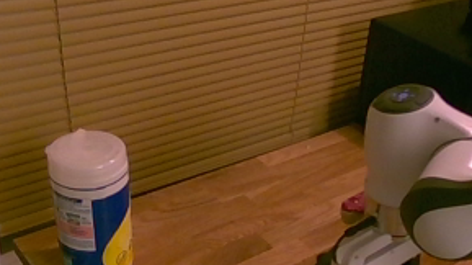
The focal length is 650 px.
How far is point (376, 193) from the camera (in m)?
0.795
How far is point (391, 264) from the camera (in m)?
0.862
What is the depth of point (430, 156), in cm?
74.4
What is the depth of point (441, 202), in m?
0.648
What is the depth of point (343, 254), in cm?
81.8
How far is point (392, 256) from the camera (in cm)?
85.4
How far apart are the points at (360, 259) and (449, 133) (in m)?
0.199
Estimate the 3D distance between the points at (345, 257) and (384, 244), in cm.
5.6
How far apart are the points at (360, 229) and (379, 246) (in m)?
0.039
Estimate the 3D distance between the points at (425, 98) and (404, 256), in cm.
24.1
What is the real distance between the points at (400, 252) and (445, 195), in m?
0.228
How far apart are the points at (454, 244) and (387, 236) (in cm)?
17.1
